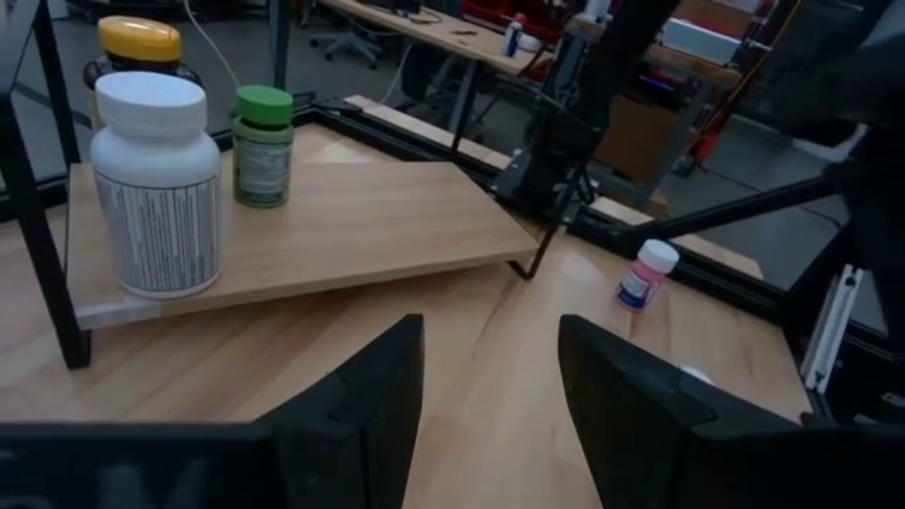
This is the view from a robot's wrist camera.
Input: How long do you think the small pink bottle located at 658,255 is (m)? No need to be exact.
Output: 0.08 m
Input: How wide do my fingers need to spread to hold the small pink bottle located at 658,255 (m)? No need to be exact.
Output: 0.04 m
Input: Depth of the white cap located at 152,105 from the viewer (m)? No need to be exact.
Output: 0.23 m
